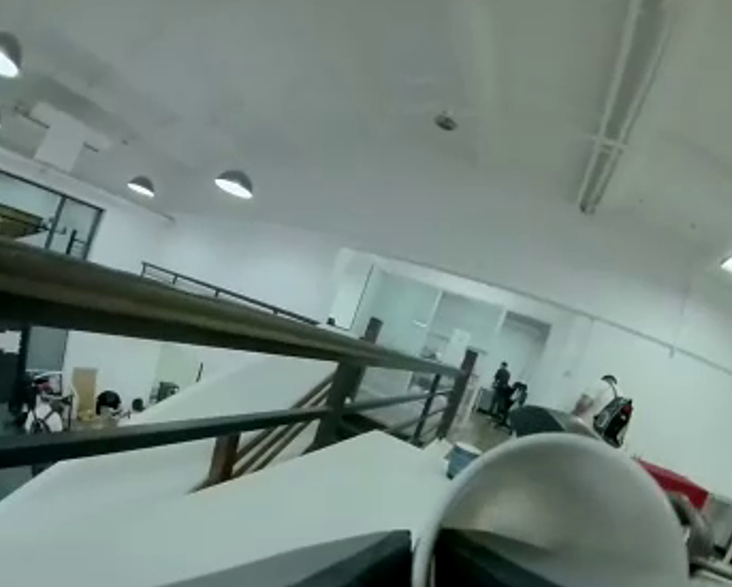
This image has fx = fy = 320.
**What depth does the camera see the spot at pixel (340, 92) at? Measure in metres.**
Roughly 3.928 metres

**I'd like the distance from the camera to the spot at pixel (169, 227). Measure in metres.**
Roughly 6.385 metres

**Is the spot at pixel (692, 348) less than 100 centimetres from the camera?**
No

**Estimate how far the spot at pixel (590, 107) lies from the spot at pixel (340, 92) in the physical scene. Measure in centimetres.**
Roughly 278.3 centimetres

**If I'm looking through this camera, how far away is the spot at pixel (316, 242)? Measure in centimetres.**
Roughly 552.0 centimetres

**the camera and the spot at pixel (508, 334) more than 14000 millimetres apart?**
No

